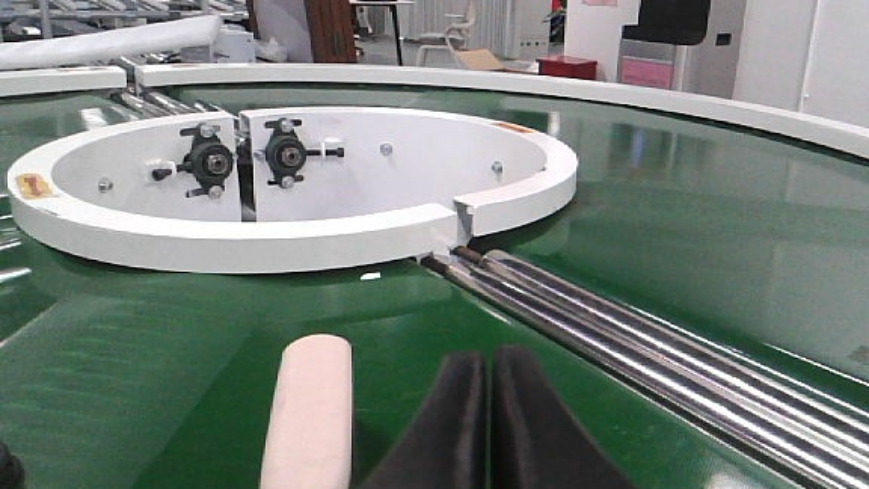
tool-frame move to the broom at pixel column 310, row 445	0.07 metres left, 0.14 metres down and 0.16 metres forward
